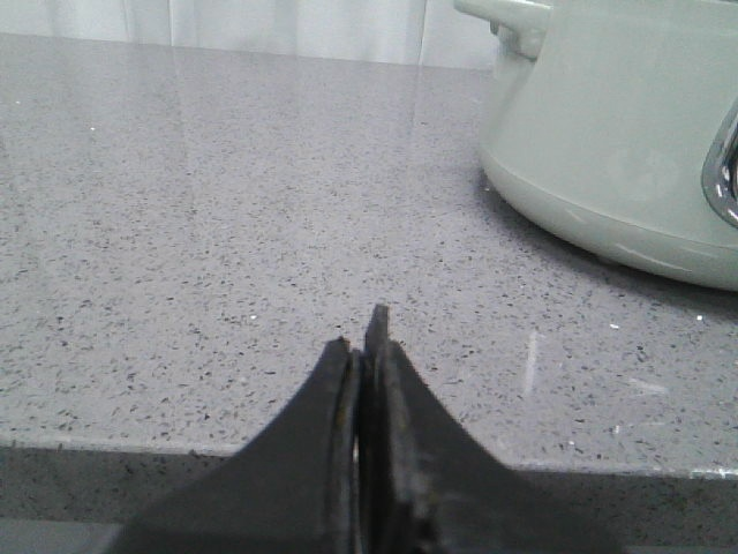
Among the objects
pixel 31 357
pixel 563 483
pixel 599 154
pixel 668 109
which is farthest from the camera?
pixel 599 154

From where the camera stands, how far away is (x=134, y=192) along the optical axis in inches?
13.55

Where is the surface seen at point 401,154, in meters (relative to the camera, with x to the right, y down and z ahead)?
(0.025, -0.075, 0.437)

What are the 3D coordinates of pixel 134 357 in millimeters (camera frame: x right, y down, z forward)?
(-89, 40, 215)

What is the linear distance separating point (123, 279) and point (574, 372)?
20.0 centimetres

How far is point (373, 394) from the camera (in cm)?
11.3

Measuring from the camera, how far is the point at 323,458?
0.236ft

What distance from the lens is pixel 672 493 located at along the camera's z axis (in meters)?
0.18

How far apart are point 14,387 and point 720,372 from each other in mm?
266

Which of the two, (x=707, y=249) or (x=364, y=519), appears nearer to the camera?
(x=364, y=519)

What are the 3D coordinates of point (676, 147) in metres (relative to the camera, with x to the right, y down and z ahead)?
(0.128, -0.044, 0.239)

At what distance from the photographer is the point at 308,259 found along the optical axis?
11.33 inches

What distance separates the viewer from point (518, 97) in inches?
11.78

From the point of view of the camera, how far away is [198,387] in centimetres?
20.3

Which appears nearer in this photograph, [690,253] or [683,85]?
[683,85]

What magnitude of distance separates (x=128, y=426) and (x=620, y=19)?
0.25 m

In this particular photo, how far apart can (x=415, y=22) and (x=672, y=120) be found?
543 millimetres

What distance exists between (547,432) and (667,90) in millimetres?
148

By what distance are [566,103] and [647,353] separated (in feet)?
0.39

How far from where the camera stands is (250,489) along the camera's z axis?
0.06 metres

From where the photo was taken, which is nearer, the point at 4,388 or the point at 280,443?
the point at 280,443

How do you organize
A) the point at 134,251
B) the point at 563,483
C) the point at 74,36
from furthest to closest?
1. the point at 74,36
2. the point at 134,251
3. the point at 563,483

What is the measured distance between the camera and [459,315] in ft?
0.83
